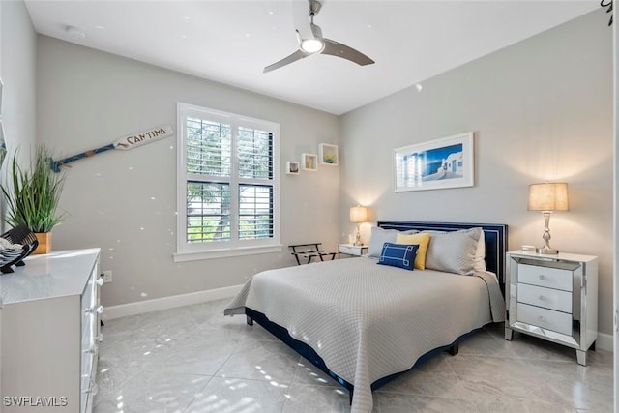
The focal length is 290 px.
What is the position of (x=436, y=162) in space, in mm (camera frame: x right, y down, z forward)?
(1535, -537, 3512)

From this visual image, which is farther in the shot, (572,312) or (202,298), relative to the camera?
(202,298)

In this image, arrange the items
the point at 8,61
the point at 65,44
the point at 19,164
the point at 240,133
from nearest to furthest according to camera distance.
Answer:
the point at 8,61 < the point at 19,164 < the point at 65,44 < the point at 240,133

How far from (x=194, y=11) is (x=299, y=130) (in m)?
2.27

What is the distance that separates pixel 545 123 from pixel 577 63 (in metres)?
0.52

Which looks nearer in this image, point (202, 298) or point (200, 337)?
point (200, 337)

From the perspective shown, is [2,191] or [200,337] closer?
[2,191]

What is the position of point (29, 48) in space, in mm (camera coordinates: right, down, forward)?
(-2320, -1306, 2410)

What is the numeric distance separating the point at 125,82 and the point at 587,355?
192 inches

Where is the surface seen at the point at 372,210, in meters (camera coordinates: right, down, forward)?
(0.95, 0.06, 4.35)

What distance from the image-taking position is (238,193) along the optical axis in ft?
12.6

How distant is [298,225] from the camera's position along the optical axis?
14.5ft

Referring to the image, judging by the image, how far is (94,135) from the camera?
9.62 ft

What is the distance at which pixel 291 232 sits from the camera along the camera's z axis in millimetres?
4355

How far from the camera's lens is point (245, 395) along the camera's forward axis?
182cm

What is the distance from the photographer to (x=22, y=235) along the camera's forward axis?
1614mm

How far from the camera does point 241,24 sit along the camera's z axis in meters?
2.54

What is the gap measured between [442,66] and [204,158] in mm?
2983

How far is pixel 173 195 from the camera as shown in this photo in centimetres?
338

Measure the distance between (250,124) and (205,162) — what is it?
834mm

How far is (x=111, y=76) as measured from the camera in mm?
3021

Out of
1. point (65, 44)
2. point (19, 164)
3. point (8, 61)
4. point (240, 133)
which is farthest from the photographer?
point (240, 133)

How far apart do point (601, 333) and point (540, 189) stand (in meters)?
1.26
